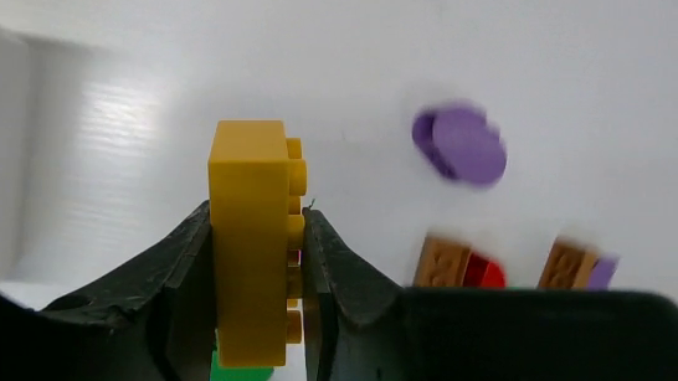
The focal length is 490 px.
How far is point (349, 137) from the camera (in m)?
0.34
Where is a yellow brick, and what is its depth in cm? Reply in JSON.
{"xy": [257, 169], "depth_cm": 11.9}
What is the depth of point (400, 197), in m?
0.35
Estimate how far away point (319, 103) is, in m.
0.34
